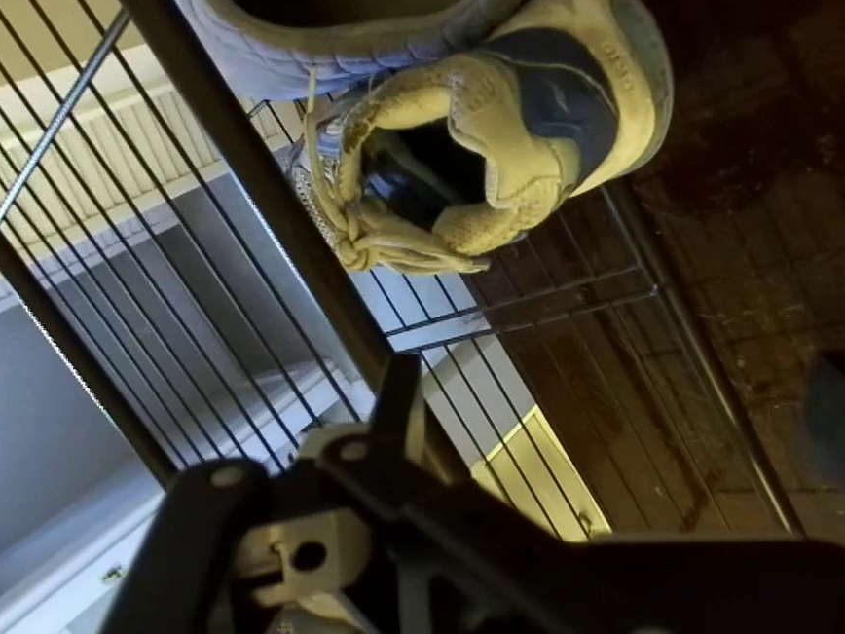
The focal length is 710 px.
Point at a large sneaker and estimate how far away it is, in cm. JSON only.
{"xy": [442, 160], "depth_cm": 33.6}
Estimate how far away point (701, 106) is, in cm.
45.7
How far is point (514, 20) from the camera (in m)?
0.293
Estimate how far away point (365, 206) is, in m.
0.325
